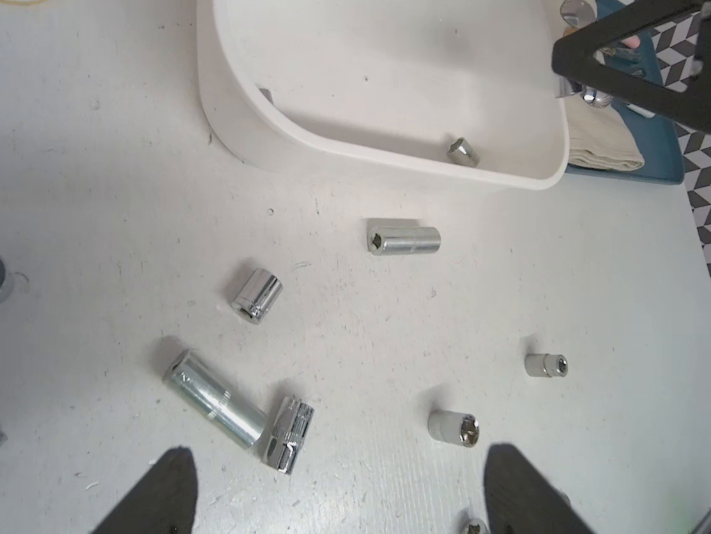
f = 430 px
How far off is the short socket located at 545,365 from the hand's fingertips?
It's 28.0 centimetres.

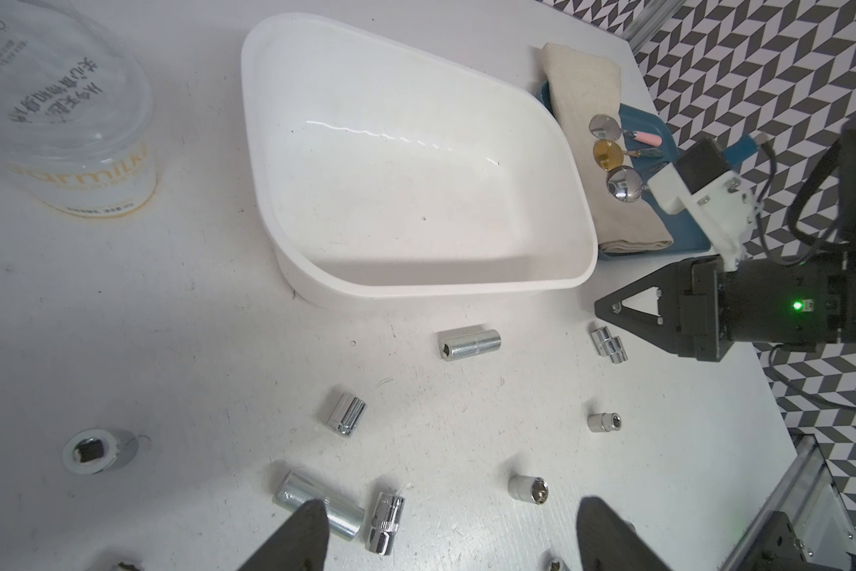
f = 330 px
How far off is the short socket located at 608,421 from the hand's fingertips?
It's 25.1 centimetres.

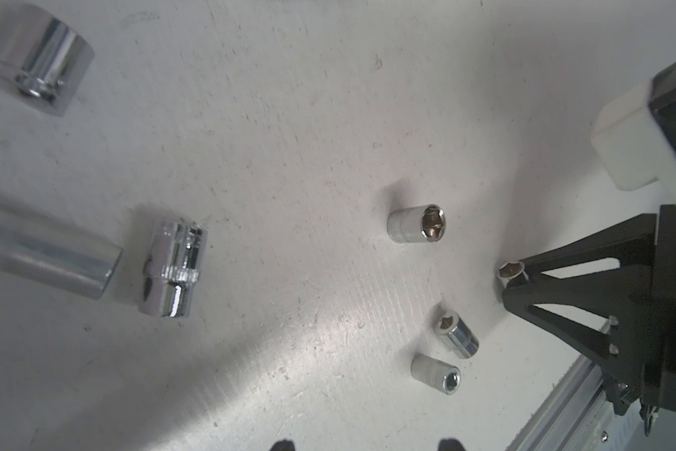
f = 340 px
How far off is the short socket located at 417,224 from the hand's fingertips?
It's 9.0 centimetres.

